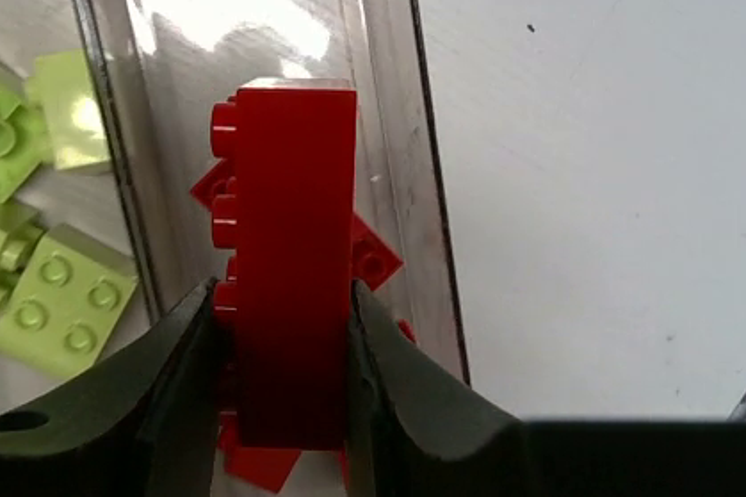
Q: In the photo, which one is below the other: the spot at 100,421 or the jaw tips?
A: The spot at 100,421
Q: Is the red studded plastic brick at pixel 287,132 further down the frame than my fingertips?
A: No
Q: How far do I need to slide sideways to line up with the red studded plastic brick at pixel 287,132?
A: Right by 0.2 centimeters
